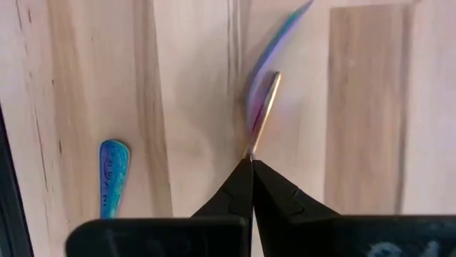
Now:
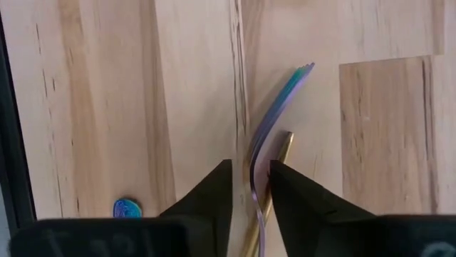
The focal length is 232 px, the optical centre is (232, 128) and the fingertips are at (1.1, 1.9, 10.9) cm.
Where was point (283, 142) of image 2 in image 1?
[272, 81]
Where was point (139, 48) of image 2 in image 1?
out of view
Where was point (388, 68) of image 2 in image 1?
[375, 13]
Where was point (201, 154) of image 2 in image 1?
[192, 98]
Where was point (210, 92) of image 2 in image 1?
[203, 35]
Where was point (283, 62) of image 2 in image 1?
[278, 5]
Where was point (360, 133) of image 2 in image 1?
[345, 77]
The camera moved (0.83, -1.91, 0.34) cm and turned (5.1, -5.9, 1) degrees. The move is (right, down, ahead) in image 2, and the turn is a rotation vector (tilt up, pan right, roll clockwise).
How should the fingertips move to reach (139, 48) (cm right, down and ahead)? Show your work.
Match in image 1: out of view, so can't triangulate
Depth ~ 12.1 cm
Right of the camera = (x - centre x) * depth / focal length = (139 - 232) * 12.1 / 232 = -4.9 cm
Down from the camera = (y - centre y) * depth / focal length = (48 - 128) * 12.1 / 232 = -4.2 cm
From the fingertips = (right, down, depth) - fingertips = (-4.9, -4.2, 12.1) - (1.1, 1.9, 10.9) = (-6.0, -6.1, 1.2) cm
Between the fingers? no
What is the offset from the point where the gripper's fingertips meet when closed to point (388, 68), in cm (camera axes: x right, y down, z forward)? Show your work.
Match in image 1: (375, 13)
Lens distortion: small
Corrected for the turn = (375, 13) rotated by (-5.1, 5.9, -1) degrees = (401, 28)
Shift in y = 28 - 68 = -40 px
Pixels from centre = 28 - 128 = -100 px
Depth = (focal length * move down - pixels from centre * move ahead) / shift = (232 * (-1.91) - (-100) * 0.34) / (-40) = (-443.12 - (-34)) / (-40) = -409.12 / (-40) = 10.2 cm
Right of the camera ~ 7.0 cm
Down from the camera ~ -2.7 cm
From the fingertips = (right, down, depth) - fingertips = (7.0, -2.7, 10.2) - (1.1, 1.9, 10.9) = (5.9, -4.6, -0.7) cm
Between the fingers? no
